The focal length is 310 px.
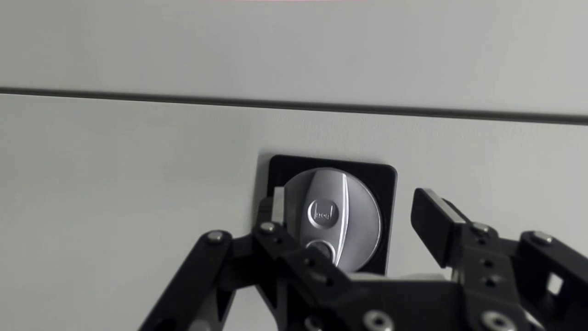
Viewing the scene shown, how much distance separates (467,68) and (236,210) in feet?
0.602

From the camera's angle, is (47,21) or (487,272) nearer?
(487,272)

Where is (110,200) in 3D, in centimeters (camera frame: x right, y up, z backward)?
(-15.1, -3.0, -26.6)

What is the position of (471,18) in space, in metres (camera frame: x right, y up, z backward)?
(0.114, 0.092, -0.197)

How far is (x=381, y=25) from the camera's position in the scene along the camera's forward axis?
0.211m

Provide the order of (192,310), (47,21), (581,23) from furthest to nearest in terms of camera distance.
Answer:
(47,21)
(581,23)
(192,310)

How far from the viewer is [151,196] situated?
0.255 meters

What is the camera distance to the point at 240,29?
0.778ft

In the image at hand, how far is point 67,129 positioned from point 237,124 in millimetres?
161

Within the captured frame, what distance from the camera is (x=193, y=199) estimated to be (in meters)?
0.246

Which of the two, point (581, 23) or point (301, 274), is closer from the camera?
point (301, 274)

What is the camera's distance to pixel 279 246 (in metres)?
0.108

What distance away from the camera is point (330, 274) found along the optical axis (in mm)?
88

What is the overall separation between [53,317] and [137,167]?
162 millimetres

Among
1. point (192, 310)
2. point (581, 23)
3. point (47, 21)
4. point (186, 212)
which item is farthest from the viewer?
point (47, 21)

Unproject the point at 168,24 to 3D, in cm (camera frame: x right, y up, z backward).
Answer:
(-9.7, 11.3, -25.3)

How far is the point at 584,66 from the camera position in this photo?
0.182 m

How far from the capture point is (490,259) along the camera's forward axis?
0.093 metres

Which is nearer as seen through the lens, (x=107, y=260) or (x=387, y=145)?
(x=387, y=145)

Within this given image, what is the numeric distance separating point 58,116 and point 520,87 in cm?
35.6

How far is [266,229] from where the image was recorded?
0.119 meters

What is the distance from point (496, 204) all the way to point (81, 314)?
335mm

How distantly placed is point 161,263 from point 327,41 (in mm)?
213
